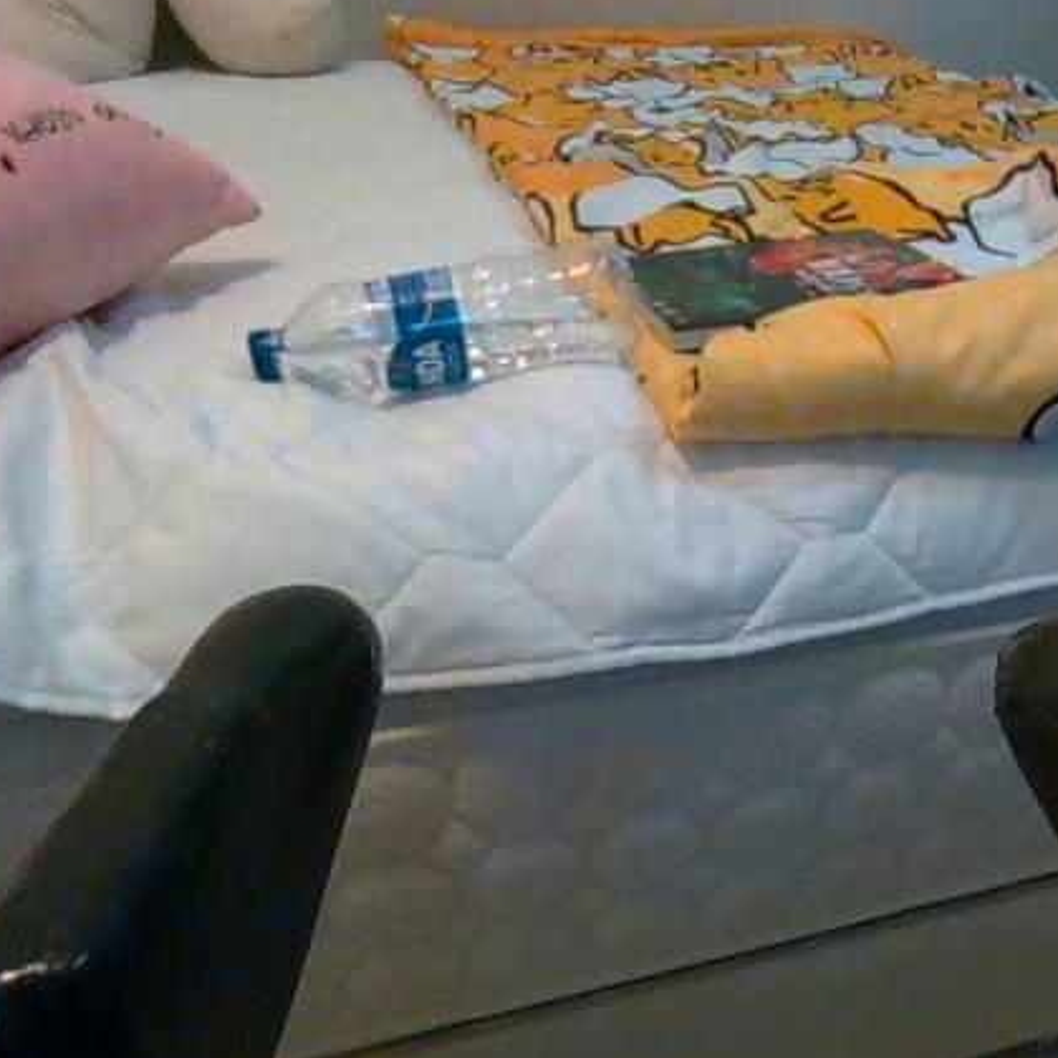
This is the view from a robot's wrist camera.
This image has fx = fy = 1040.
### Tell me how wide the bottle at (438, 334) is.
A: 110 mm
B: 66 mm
B: 66 mm

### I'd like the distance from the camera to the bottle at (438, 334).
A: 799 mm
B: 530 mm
B: 530 mm

